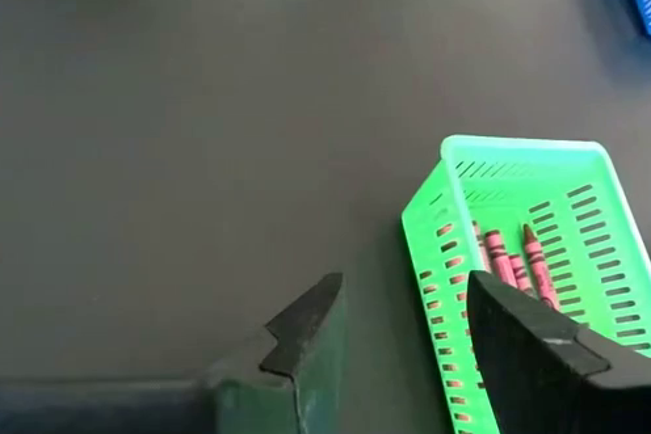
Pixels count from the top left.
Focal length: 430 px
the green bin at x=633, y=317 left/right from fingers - 12.0 cm right
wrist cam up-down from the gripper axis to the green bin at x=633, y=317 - 6.1 cm down
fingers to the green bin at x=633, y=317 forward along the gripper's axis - 8.6 cm
